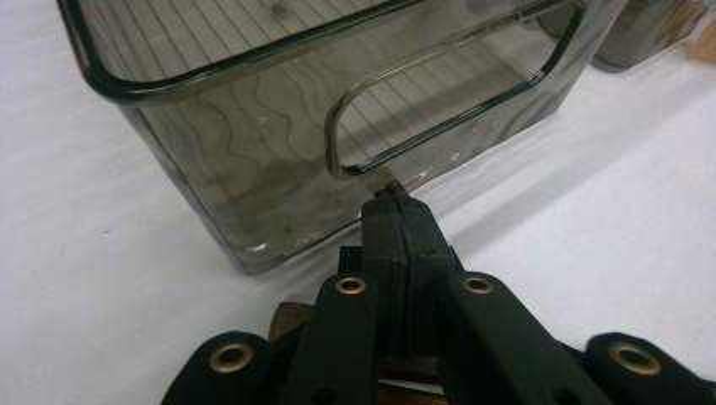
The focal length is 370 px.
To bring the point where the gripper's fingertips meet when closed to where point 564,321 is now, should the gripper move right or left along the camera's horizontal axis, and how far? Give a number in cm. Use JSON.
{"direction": "right", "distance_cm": 5.6}

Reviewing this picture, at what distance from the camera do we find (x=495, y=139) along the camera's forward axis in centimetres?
14.5

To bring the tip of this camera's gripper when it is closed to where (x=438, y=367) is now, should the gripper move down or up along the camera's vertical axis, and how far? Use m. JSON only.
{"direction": "down", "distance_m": 0.028}

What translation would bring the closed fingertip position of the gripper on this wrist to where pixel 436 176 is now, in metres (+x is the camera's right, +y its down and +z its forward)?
(0.020, -0.017, 0.027)

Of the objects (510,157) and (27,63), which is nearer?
(510,157)

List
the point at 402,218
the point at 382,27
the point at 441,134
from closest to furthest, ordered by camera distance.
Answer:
the point at 382,27 → the point at 402,218 → the point at 441,134

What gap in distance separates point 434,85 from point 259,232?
0.361ft

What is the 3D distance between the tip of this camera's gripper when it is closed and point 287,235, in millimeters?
31

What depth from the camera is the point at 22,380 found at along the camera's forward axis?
103mm

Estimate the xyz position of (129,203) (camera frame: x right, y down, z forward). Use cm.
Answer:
(-8.4, 0.0, 13.3)

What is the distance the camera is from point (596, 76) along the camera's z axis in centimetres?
17.4

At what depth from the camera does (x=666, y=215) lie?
5.33 inches

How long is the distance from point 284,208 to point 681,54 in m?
0.216

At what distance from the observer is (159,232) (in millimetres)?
127

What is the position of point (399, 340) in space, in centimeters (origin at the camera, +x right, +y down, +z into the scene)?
(0.9, 3.0, 8.0)

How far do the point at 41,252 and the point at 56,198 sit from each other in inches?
0.86

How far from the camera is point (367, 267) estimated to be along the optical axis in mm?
78

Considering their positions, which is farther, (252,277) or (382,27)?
(252,277)

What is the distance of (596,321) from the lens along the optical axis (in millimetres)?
115

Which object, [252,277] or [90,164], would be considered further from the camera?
[90,164]

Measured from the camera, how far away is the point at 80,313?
11.3 cm

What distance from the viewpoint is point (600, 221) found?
133 mm

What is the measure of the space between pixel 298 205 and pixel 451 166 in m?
0.068

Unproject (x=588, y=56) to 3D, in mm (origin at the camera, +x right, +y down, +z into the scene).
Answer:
(85, -54, 133)

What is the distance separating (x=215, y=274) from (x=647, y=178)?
16.7cm

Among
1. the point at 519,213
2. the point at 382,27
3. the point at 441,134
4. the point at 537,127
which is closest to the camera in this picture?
the point at 382,27

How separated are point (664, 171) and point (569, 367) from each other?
5.45 inches
